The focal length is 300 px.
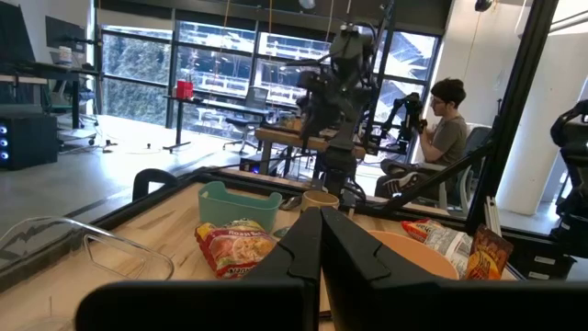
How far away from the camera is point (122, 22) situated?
430.1cm

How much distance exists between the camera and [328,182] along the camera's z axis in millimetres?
763

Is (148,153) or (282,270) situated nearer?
(282,270)

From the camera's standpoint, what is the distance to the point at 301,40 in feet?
13.362

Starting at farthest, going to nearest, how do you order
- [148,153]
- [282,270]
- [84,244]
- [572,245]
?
1. [148,153]
2. [572,245]
3. [84,244]
4. [282,270]

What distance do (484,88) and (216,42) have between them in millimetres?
3631

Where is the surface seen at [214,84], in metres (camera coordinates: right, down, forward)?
(-1.188, -1.239, 4.343)

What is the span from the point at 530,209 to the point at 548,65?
1.641m

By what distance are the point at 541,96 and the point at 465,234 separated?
3.837 m

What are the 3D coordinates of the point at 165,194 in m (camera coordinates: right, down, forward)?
(-0.286, 0.056, 0.652)

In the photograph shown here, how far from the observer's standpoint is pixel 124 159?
378.4 centimetres

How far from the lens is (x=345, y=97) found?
0.603 meters

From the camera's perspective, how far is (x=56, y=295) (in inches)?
13.27

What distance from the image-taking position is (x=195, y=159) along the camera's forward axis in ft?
13.765

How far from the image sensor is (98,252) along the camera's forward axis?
428 millimetres

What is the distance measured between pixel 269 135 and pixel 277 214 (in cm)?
146.0

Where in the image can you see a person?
(446,129)

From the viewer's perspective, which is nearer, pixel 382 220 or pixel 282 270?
pixel 282 270
